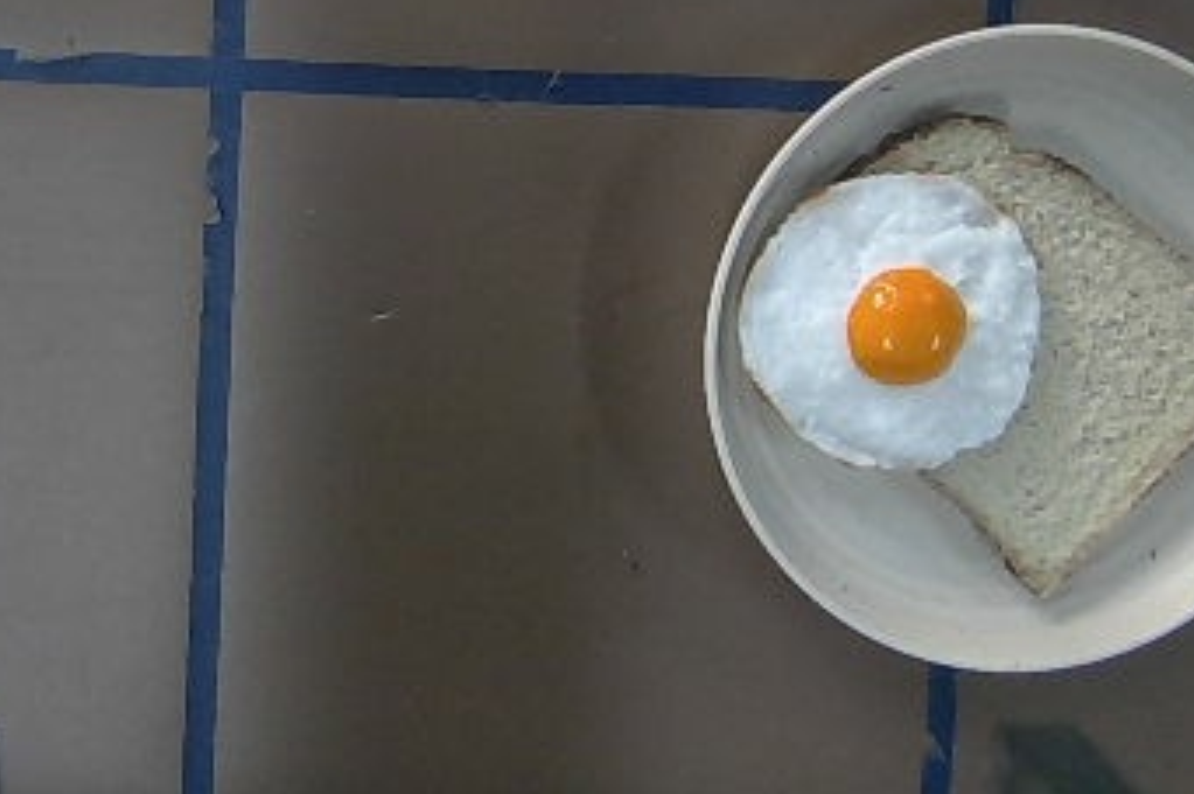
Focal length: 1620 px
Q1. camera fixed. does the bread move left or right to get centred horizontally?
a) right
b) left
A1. b

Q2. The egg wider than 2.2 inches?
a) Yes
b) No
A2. a

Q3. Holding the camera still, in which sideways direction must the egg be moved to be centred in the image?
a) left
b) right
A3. a

